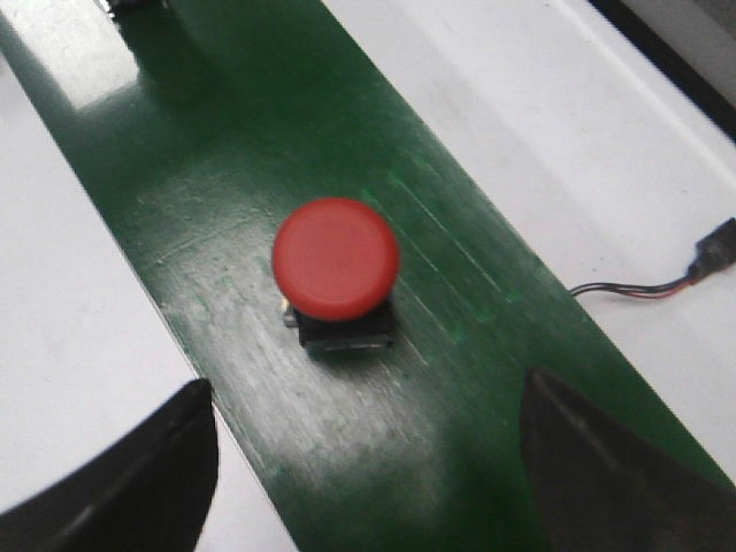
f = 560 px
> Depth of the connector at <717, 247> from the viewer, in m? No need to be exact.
It's roughly 0.31 m from the lens.
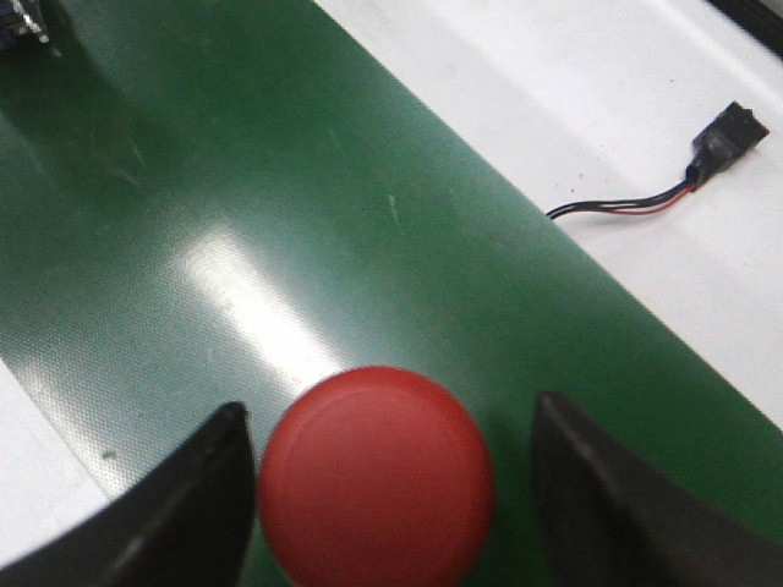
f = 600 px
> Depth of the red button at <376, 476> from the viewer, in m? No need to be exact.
It's roughly 0.11 m from the lens.
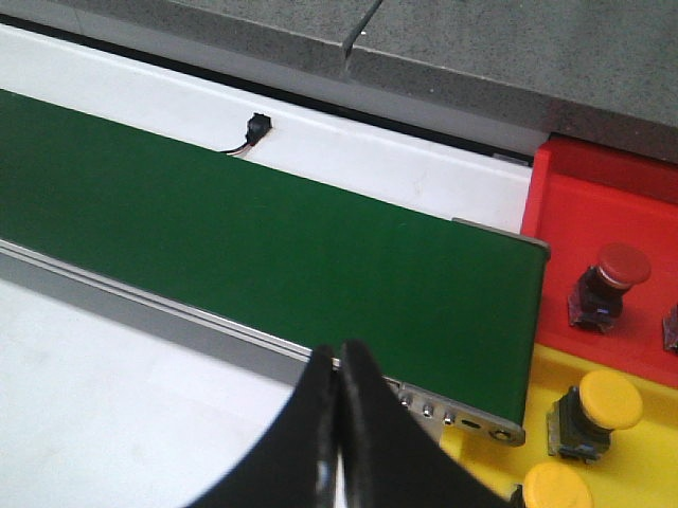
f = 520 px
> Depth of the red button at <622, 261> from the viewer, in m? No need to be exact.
It's roughly 0.39 m from the lens.
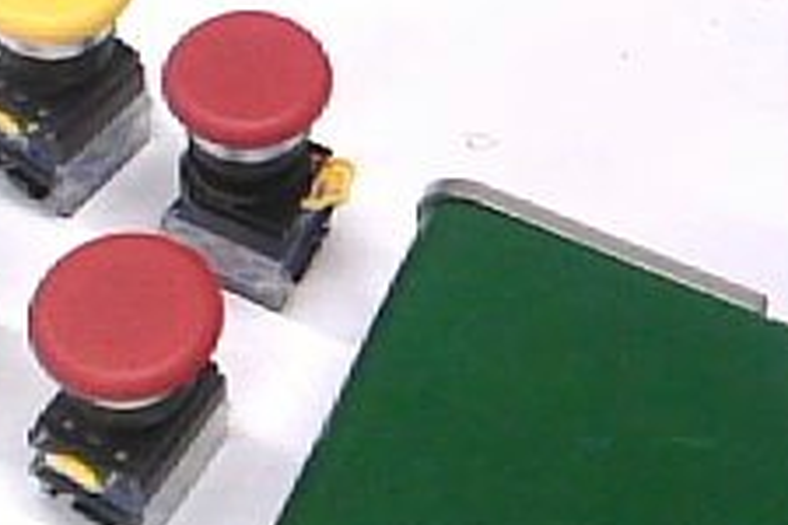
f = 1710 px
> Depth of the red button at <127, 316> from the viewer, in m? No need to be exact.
It's roughly 0.34 m from the lens.
